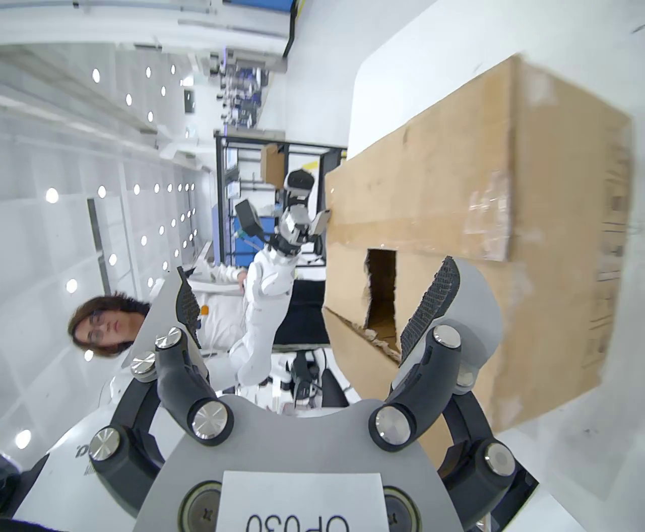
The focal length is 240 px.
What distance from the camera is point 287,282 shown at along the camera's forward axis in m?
0.553

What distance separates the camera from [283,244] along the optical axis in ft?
1.610

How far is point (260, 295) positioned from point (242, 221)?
0.684 ft

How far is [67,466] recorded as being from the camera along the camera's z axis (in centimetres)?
29.6

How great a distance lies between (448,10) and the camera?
1.035 ft

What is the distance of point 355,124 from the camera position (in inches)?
24.60

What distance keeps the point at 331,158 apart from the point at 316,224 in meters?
1.342

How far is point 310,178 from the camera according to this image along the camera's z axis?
0.472 metres

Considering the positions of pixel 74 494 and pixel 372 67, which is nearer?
pixel 74 494

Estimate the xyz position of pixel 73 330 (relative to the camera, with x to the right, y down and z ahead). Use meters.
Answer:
(-0.816, 0.257, 0.799)

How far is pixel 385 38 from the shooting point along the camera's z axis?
4.889 feet

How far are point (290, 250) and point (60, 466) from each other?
1.581 feet

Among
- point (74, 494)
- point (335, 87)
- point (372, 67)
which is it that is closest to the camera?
point (74, 494)

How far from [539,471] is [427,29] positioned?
63.2 cm

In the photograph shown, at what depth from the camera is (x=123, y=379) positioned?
514 mm

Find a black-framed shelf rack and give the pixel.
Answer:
[252, 165]

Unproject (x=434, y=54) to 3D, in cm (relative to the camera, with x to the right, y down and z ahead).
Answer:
(20.0, -32.0, 35.4)

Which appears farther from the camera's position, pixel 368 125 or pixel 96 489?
pixel 368 125
